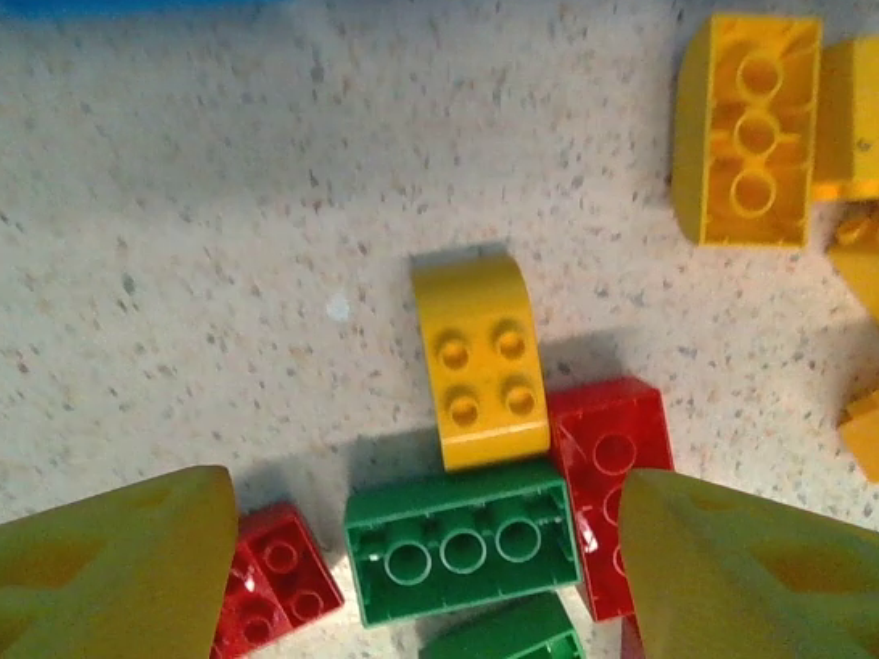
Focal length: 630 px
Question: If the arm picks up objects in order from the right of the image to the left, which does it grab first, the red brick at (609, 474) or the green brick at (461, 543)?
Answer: The red brick

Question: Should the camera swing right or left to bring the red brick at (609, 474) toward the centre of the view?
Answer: Right

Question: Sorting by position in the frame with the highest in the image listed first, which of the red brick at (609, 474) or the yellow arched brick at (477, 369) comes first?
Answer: The yellow arched brick

